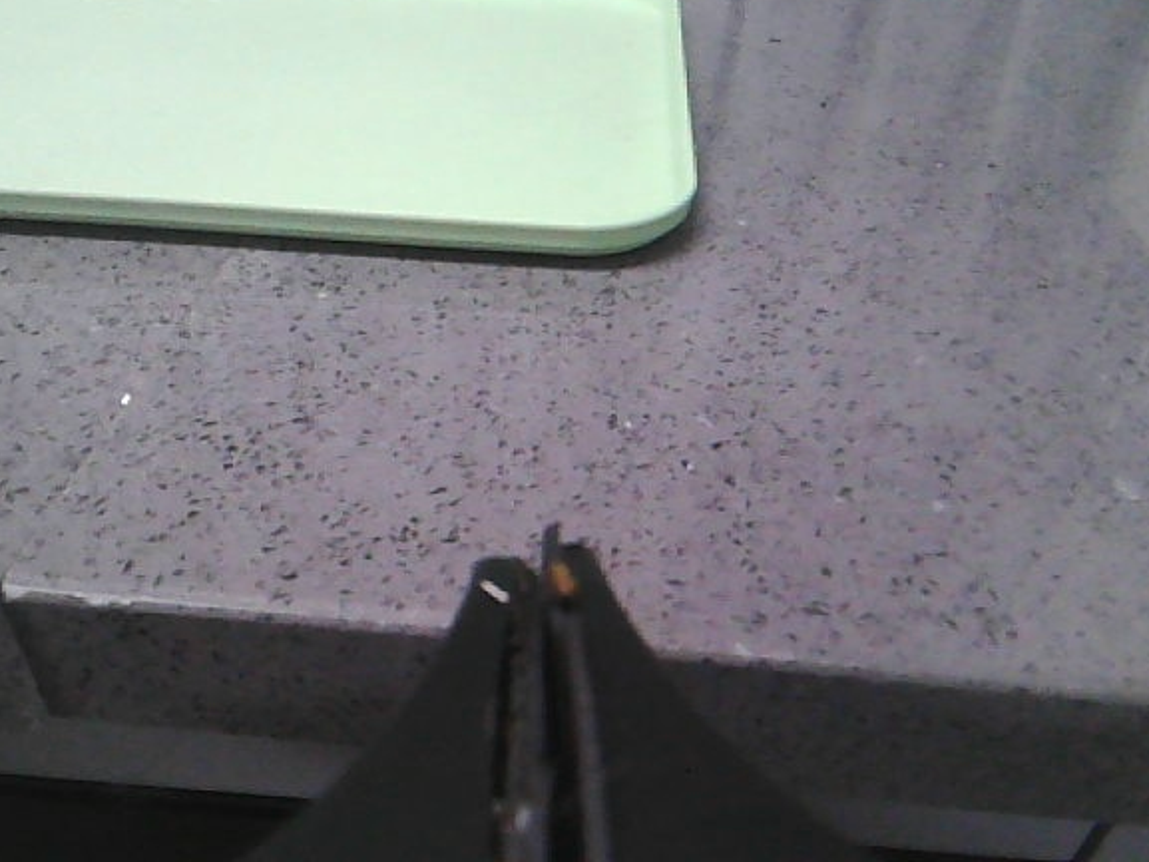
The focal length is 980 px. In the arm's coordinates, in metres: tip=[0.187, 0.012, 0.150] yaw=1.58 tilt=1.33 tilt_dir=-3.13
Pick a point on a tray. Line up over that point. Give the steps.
Tray: pixel (460, 106)
Where the gripper would land: (549, 849)
Offset right in the picture ≈ -0.026 m
Offset up in the picture ≈ 0.278 m
Picture right, in the arm's axes = (cos(yaw), sin(yaw)) = (cos(1.58), sin(1.58)) = (-0.009, 1.000)
Picture up, in the arm's axes = (-sin(yaw), cos(yaw)) = (-1.000, -0.009)
Move = offset right * picture right + offset up * picture up = -0.026 * (-0.009, 1.000) + 0.278 * (-1.000, -0.009) = (-0.278, -0.029) m
Goal = tip + move = (0.187, 0.012) + (-0.278, -0.029) = (-0.091, -0.017) m
Distance to move = sqrt((-0.278)^2 + (-0.029)^2) = 0.280 m
Lined up before moving (within 0.02 m)? 0.280 >= 0.02, so no
